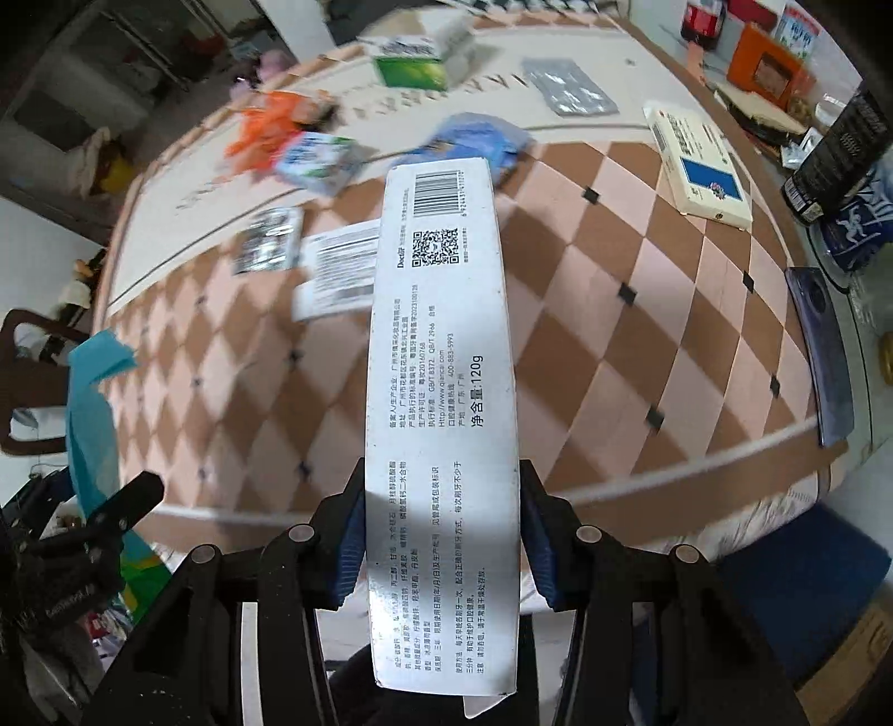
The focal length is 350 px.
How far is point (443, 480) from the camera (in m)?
0.100
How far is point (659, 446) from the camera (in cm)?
18.2
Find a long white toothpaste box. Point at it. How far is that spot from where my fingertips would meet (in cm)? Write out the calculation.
Where the fingertips would meet: at (447, 474), depth ≈ 12.9 cm
Long white toothpaste box: at (441, 335), depth ≈ 11.2 cm
Forward = object depth − fingertip depth = 11.2 − 12.9 = -1.7 cm
Right of the fingertips ≈ -0.2 cm
Down from the fingertips ≈ -5.1 cm
Distance = √(forward² + right² + down²) = √((-1.7)² + (-0.2)² + (-5.1)²) = 5.4 cm
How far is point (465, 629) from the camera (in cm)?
8.5
